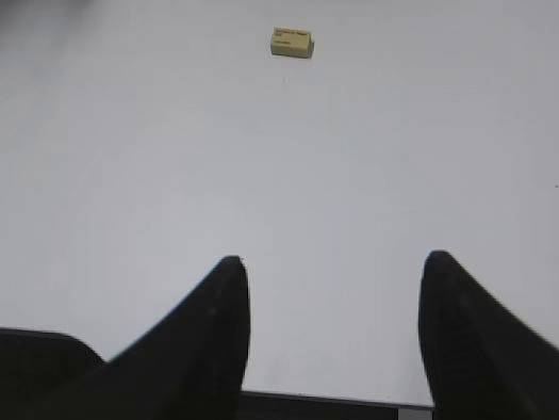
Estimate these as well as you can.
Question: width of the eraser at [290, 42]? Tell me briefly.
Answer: It's about 2.2cm across.

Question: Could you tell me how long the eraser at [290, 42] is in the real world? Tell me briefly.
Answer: Best guess, 3.4cm.

